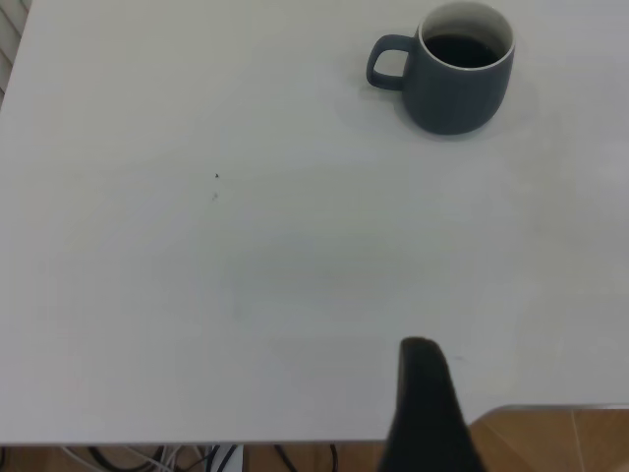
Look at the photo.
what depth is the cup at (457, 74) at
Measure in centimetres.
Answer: About 49.2 centimetres
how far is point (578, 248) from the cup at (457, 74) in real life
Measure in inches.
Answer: About 6.9 inches
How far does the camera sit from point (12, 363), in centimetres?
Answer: About 48.0 centimetres
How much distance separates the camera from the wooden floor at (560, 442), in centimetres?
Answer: About 128.2 centimetres
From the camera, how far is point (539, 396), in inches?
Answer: About 17.9 inches
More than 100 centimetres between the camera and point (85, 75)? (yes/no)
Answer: No
